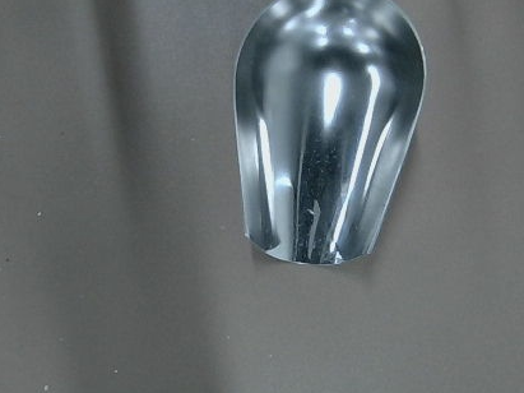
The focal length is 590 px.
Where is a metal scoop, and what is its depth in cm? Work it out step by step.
Pixel: (329, 82)
Opposite edges: (236, 95), (421, 95)
Apparent size = 421 - 236 = 185 px
Real size ≈ 9.5 cm
Distance = focal length · real size / apparent size = 590 · 9.5 / 185 = 30.3 cm
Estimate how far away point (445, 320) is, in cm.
33.5
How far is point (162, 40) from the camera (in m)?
0.343
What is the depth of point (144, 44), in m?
0.344
